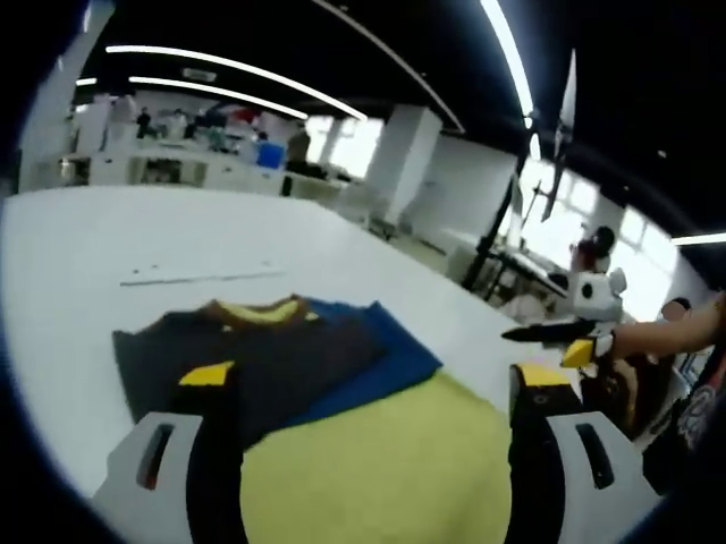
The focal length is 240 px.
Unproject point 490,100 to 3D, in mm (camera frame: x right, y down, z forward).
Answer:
(1763, -2492, 2644)

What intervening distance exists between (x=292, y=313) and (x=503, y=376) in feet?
1.087

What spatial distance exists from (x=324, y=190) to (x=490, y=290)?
6.521 ft

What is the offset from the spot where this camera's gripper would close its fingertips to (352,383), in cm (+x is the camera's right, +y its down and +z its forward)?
(-1.8, 6.6, 9.5)

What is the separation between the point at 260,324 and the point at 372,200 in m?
2.461

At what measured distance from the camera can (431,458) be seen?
16.0 centimetres

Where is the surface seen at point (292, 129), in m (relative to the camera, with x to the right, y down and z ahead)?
(-2.047, -3.483, 5.168)

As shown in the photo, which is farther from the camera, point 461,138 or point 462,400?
point 461,138

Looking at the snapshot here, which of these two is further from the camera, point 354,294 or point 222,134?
point 222,134

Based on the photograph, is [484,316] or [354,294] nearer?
[354,294]

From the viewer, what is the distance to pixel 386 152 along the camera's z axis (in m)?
3.950

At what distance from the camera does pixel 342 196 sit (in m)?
2.428

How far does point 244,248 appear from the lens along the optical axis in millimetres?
407

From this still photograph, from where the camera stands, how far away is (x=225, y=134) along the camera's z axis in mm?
3954

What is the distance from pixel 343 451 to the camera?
0.148 m

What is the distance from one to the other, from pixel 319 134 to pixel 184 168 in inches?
136.53

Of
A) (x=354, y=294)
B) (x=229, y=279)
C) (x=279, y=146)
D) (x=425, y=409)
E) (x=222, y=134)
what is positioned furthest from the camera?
(x=222, y=134)

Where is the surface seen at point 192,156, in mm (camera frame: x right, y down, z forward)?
(-1597, -973, 1519)

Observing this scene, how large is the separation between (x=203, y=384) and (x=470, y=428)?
0.252 metres

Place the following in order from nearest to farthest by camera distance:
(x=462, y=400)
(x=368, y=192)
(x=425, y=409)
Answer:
(x=425, y=409), (x=462, y=400), (x=368, y=192)

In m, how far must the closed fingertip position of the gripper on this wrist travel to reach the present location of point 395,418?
0.121

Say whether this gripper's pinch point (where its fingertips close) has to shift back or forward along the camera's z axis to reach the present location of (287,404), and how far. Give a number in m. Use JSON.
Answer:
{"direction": "forward", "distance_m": 0.045}

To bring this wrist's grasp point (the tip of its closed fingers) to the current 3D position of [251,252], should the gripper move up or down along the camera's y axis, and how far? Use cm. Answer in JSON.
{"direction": "up", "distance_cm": 7.8}

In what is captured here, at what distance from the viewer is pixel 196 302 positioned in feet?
0.772

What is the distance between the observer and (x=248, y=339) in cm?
21.8

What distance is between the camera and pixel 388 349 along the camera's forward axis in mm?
289

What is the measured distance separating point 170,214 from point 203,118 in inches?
220.60
